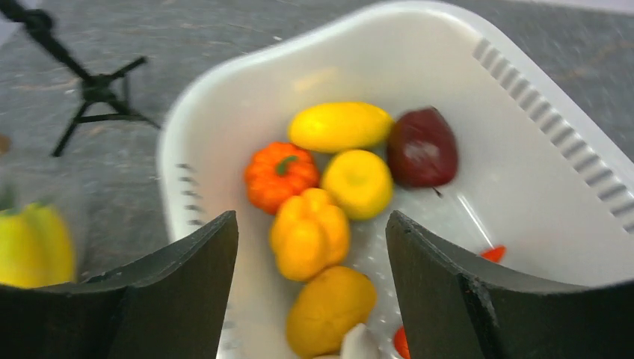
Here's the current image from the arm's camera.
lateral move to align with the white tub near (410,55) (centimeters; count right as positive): 9.4
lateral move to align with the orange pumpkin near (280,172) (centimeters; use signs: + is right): -3.3
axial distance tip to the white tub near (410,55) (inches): 8.2
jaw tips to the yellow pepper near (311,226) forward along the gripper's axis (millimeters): 62
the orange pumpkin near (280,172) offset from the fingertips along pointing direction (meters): 0.130
